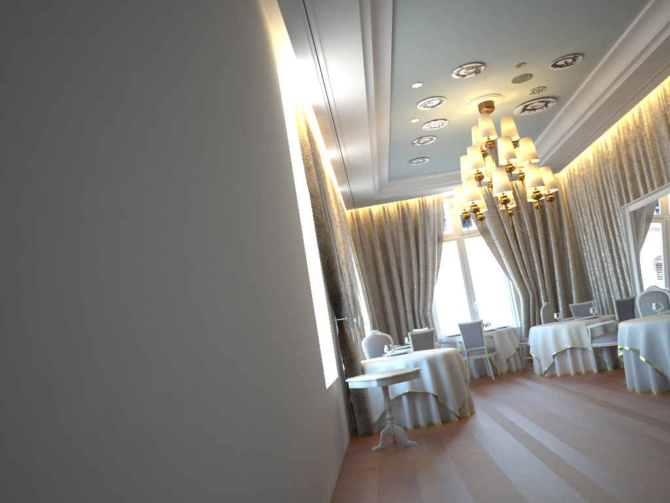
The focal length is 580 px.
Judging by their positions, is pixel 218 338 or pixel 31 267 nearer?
pixel 31 267

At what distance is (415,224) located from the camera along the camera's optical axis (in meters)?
13.6

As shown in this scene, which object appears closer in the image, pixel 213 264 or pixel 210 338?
pixel 210 338

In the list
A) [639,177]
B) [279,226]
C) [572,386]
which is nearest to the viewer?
[279,226]

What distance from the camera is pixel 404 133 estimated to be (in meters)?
9.56

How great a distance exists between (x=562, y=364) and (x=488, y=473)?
575 cm

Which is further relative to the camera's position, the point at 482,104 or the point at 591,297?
the point at 591,297

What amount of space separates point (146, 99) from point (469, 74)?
644 centimetres

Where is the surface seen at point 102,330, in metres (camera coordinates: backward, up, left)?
(-1.34, -0.18, 0.54)

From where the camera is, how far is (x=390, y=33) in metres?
6.12

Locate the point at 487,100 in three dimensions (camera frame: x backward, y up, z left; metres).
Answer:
(-8.57, 2.23, -2.26)

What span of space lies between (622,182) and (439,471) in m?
7.60

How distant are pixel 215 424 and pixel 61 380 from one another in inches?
38.4

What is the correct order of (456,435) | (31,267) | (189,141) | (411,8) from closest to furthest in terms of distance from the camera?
(31,267) → (189,141) → (411,8) → (456,435)

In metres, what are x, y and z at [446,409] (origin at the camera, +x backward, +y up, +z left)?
(-7.16, -1.95, -1.38)

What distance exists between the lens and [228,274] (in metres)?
2.58

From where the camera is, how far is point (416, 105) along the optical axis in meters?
8.43

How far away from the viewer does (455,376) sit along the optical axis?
732 cm

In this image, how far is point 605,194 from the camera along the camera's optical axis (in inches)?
443

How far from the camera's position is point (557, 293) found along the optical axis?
1292 centimetres

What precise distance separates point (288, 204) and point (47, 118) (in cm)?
381

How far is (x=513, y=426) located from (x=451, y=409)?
991 mm

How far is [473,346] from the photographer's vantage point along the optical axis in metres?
10.7
